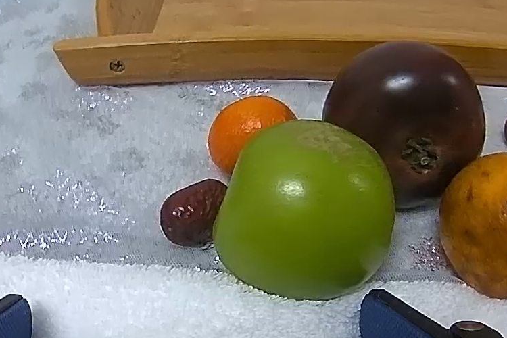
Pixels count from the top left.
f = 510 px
For my lab report, what is the width of the green apple seen at (304,220) (centimetres)?
Answer: 5.2
How much distance separates the camera from the wooden tray seen at (229,1) (centimetres)?
Answer: 32.1
How far back from the lens is the dark purple round fruit seen at (405,98) (centimetres)?
Answer: 16.4
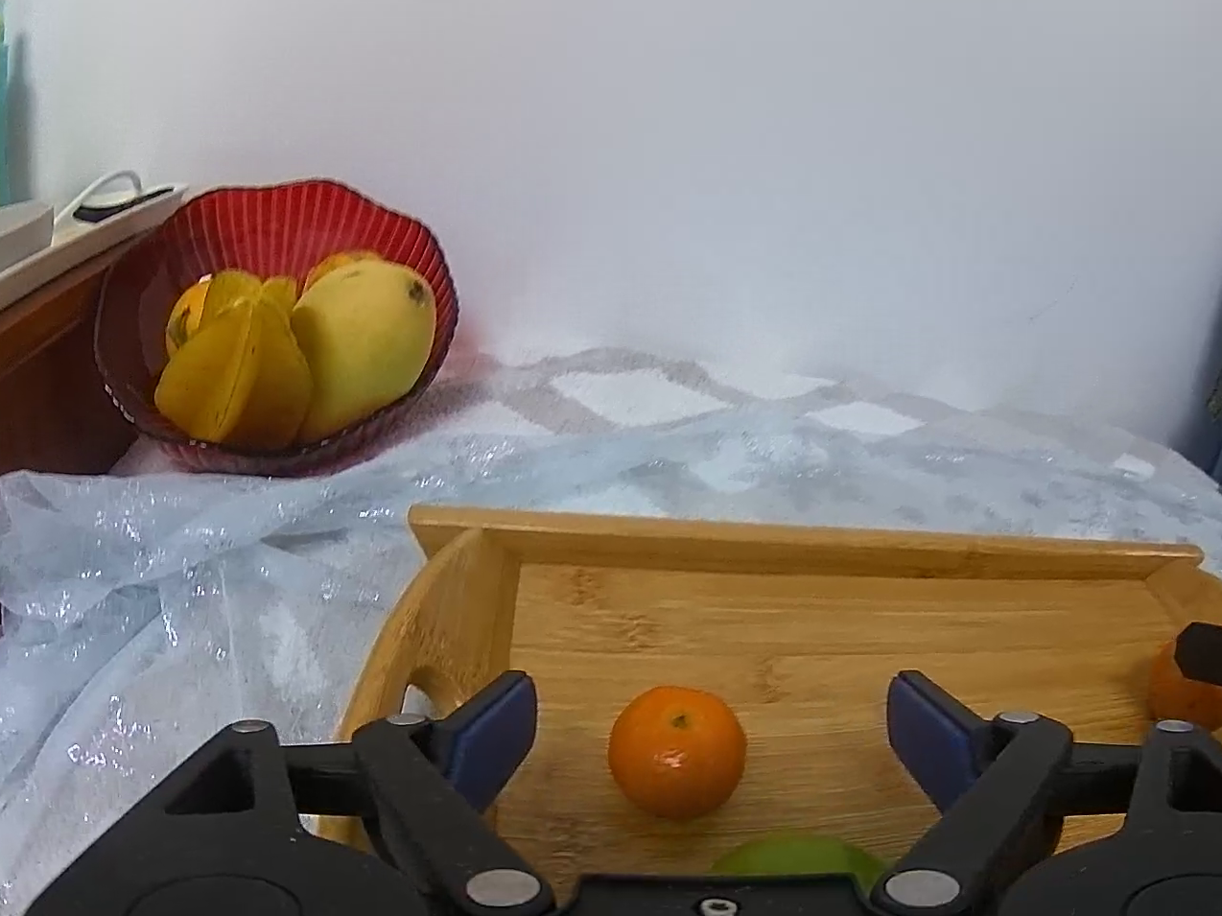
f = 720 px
For my lab report, what is the width of the small orange seen at (674,744) (centimetres)?
Answer: 3.6
How much distance separates the camera from the green fruit seen at (781,853) (centimetres)?
Answer: 12.5
How far back from the lens is the small orange seen at (674,744) (centimetres)?
Answer: 17.5
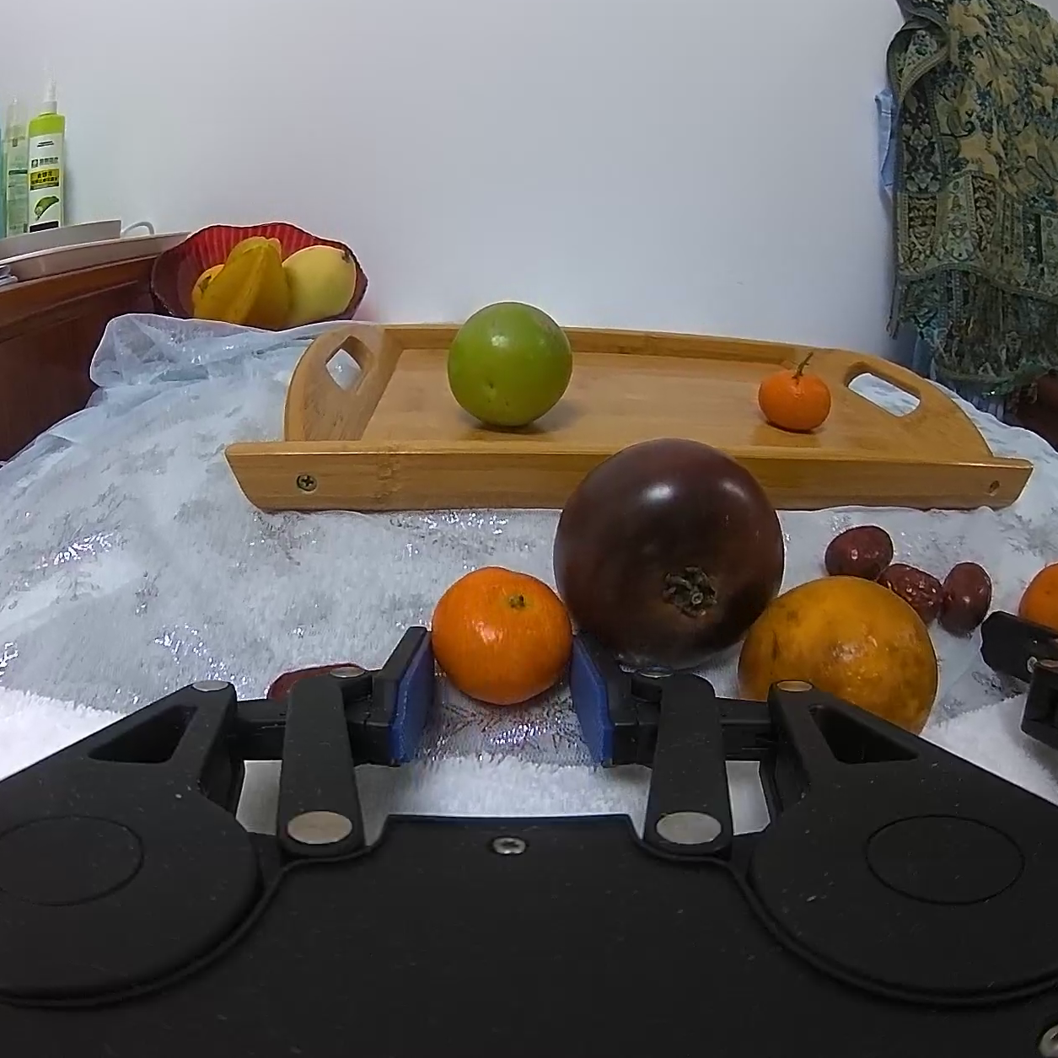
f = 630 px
For my lab report, what is the width of the green fruit seen at (508,367) (centimetres)?
Answer: 5.8
How much distance separates the camera from the green fruit seen at (508,367) (centimetres)?
Answer: 27.5
How far back from the lens is the wooden tray seen at (658,389) (centimetres)?
Answer: 37.7
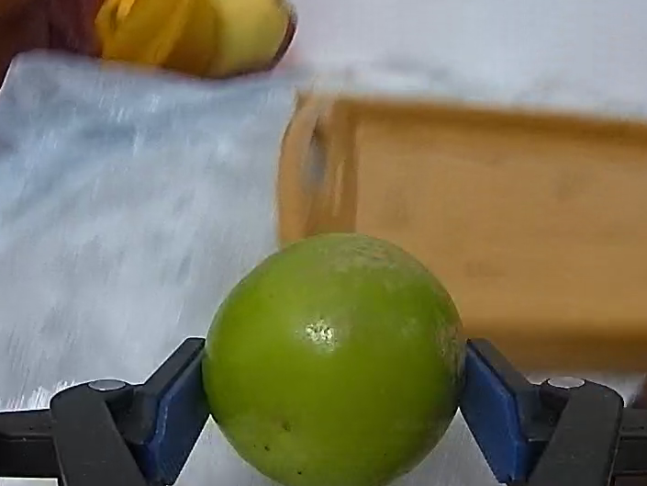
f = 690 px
For my lab report, what is the width of the large green fruit seen at (331,363) (centimetres)?
Answer: 5.2
How much distance separates the camera from the large green fruit seen at (331,363) (centimetres)?
Answer: 11.8
How far back from the lens is the wooden tray seen at (585,243) (centimetres)?
Answer: 32.2
